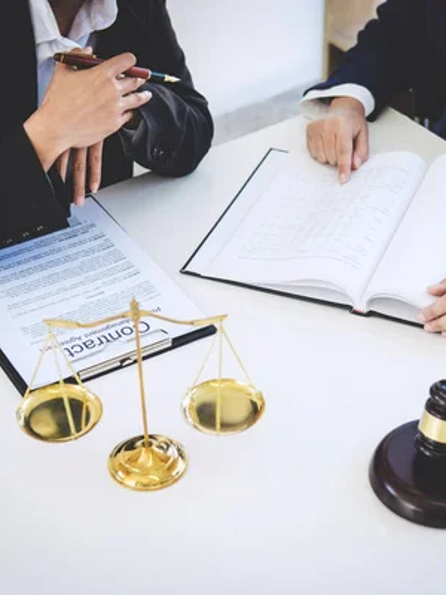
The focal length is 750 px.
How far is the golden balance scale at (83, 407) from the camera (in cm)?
83.7
